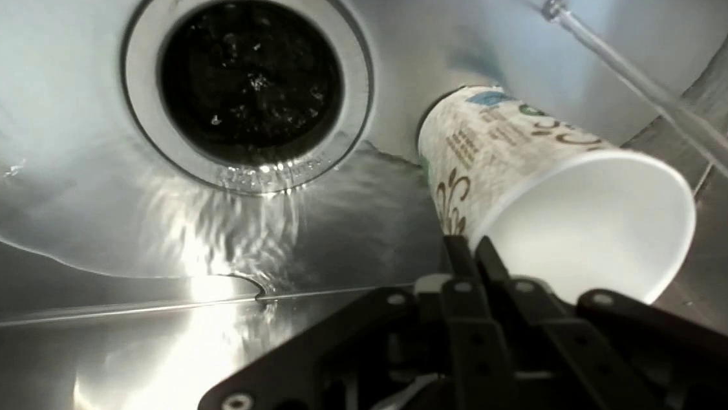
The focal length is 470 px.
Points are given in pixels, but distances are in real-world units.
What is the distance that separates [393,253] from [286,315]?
3.17 inches

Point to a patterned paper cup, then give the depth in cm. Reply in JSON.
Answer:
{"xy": [510, 151], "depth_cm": 16.4}

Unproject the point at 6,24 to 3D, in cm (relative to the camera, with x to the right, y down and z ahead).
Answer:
(-14.9, -7.5, 20.5)

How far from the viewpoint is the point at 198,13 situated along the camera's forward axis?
22.0 centimetres

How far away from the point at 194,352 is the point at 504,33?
0.835 feet

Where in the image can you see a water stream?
[646, 86]

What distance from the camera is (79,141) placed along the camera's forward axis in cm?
23.9

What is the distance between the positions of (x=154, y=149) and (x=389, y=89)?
0.410ft

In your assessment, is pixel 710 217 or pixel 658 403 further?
pixel 710 217

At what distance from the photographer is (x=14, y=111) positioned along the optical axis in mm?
226

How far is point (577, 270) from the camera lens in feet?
0.630

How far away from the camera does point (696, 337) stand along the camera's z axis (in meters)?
0.102

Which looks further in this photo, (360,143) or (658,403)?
(360,143)

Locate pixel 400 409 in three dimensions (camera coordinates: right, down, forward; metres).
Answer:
(0.007, 0.039, 0.088)

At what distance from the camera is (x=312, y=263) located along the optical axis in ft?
1.003

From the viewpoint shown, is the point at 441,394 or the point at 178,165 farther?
the point at 178,165

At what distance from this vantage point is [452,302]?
0.389ft

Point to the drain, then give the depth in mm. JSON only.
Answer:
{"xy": [251, 83], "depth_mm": 248}

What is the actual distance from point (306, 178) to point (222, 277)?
88 millimetres

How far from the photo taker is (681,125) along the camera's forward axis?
0.487 ft
